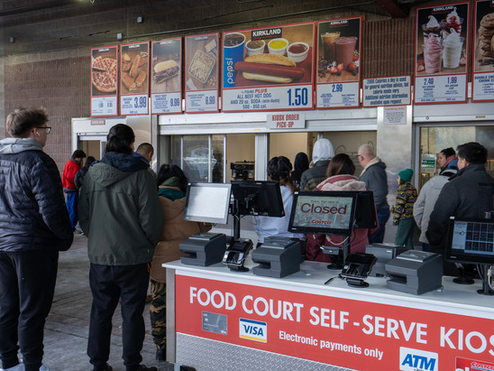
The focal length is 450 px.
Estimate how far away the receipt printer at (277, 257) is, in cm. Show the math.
Endpoints: (251, 257), (302, 257)
Physical size ≈ 31.6 cm
Size in the image = 302 - 251 = 51 px
Depth = focal length × physical size / size in the image = 450 × 31.6 / 51 = 278.8 cm
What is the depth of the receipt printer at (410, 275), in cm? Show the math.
Endpoints: (385, 272), (443, 272)
Physical size ≈ 31.0 cm
Size in the image = 443 - 385 = 58 px
Depth = focal length × physical size / size in the image = 450 × 31.0 / 58 = 240.5 cm
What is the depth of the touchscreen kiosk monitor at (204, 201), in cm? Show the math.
Endpoints: (185, 203), (229, 203)
Physical size ≈ 30.0 cm
Size in the image = 229 - 185 = 44 px
Depth = focal length × physical size / size in the image = 450 × 30.0 / 44 = 306.8 cm
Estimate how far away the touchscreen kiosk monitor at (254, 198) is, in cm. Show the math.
Endpoints: (232, 198), (282, 198)
Physical size ≈ 34.3 cm
Size in the image = 282 - 232 = 50 px
Depth = focal length × physical size / size in the image = 450 × 34.3 / 50 = 308.7 cm
